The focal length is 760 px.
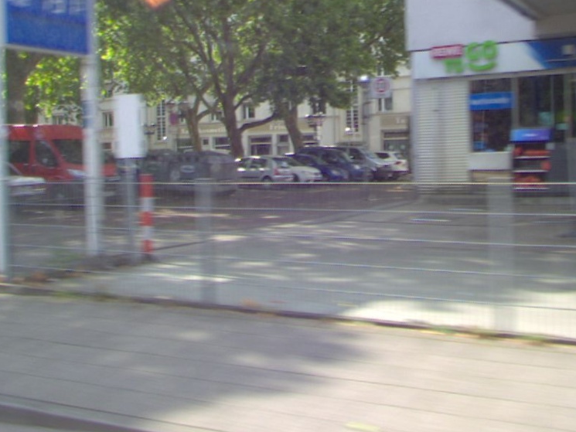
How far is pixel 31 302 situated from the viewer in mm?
7082

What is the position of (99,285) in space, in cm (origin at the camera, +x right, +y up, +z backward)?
(-191, -67, -777)

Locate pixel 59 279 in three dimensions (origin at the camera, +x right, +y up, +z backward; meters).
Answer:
(-2.45, -0.64, -8.22)

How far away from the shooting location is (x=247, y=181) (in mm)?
33101

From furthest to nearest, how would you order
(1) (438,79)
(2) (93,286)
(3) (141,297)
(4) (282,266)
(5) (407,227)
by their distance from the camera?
1. (1) (438,79)
2. (5) (407,227)
3. (4) (282,266)
4. (2) (93,286)
5. (3) (141,297)

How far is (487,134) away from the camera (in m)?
23.0

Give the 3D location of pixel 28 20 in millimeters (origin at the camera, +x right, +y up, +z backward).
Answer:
(-2898, 2101, -8380)

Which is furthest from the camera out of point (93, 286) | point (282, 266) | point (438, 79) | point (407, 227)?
point (438, 79)

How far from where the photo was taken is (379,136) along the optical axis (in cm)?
6612

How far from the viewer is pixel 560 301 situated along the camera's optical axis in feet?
21.7

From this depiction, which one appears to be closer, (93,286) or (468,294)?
(468,294)

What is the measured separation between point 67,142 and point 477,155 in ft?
41.4

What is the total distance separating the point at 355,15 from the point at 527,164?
25.9 metres

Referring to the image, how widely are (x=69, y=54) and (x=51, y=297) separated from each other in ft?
10.4

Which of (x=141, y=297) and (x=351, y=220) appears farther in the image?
(x=351, y=220)

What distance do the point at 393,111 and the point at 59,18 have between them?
58138 mm

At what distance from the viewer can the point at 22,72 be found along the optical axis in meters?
28.3

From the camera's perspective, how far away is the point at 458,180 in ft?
65.4

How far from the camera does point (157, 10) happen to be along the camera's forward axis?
110ft

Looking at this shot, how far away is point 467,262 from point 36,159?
16.3 metres

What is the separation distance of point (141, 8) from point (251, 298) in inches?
868

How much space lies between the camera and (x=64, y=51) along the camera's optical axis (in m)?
8.90

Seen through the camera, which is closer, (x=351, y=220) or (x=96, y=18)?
(x=96, y=18)
